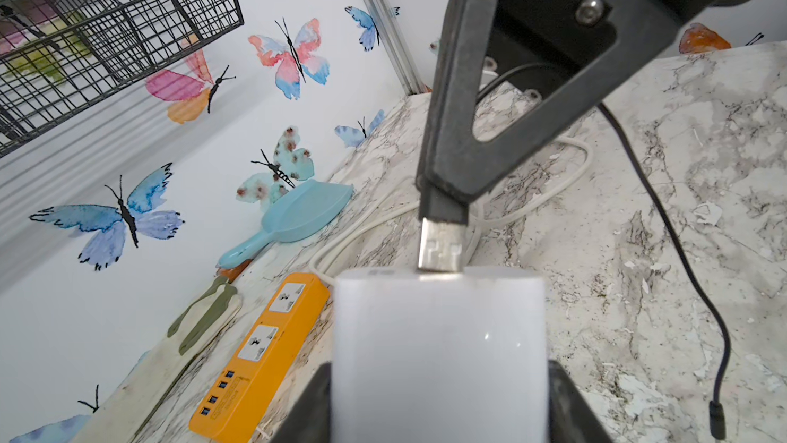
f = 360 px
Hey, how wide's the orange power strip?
5.2 centimetres
